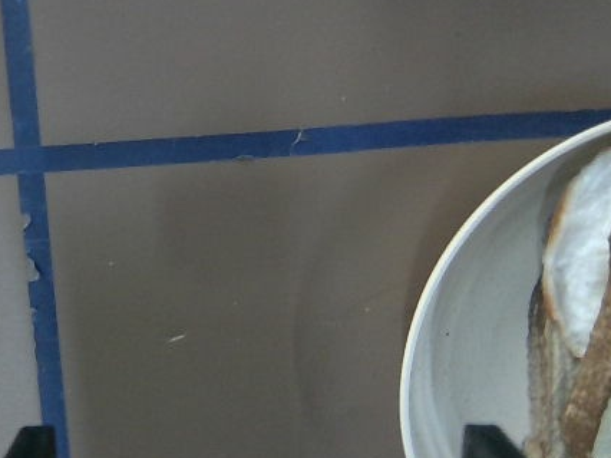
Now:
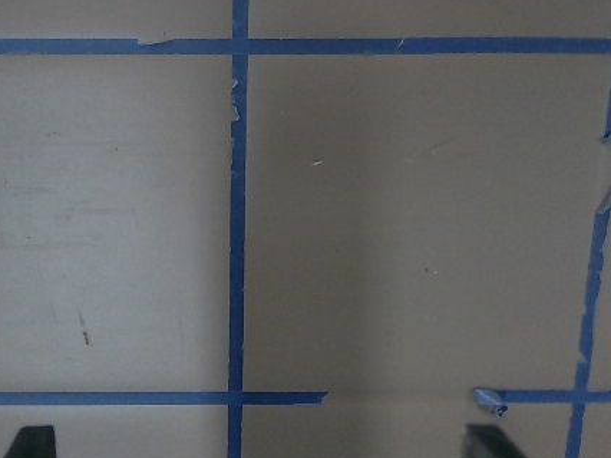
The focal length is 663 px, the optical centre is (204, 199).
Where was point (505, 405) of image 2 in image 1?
out of view
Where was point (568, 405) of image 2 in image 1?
out of view
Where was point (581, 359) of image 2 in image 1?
out of view
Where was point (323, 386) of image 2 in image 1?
out of view
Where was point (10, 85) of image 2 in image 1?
out of view
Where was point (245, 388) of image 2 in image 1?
out of view
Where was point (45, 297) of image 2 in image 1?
out of view
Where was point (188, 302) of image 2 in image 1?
out of view
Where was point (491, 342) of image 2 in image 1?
out of view
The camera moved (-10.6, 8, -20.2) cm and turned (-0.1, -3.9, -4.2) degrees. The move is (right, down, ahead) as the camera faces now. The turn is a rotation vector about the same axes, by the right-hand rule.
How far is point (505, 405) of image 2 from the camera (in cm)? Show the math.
Same point in image 1: out of view, so can't triangulate
Depth by eye ≈ 46.7 cm
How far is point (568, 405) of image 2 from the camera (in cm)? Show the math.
Same point in image 1: out of view, so can't triangulate
Depth by eye ≈ 46.7 cm
